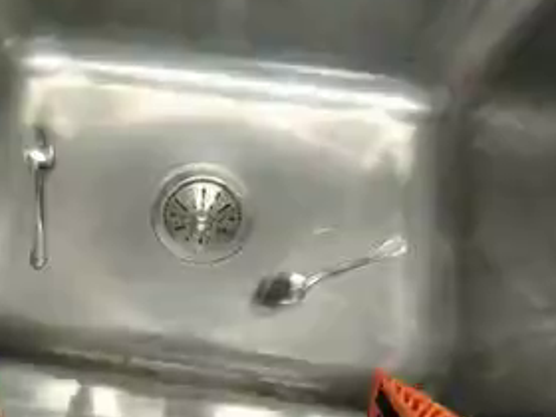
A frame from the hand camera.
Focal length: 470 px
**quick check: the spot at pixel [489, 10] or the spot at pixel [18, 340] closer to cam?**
The spot at pixel [18, 340].

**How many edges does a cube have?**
A cube has 12 edges.

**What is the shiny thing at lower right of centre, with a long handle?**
It looks like a spoon.

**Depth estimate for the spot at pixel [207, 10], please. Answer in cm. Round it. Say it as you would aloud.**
Fifty-two centimetres.

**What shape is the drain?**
The drain is round.

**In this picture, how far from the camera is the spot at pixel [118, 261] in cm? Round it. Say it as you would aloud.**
Forty-seven centimetres.

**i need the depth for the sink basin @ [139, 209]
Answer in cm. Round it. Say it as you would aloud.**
Fifty centimetres.

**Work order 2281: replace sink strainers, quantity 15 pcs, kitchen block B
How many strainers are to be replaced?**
The work order calls for 15 pcs.

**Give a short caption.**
Utensils in a metal sink

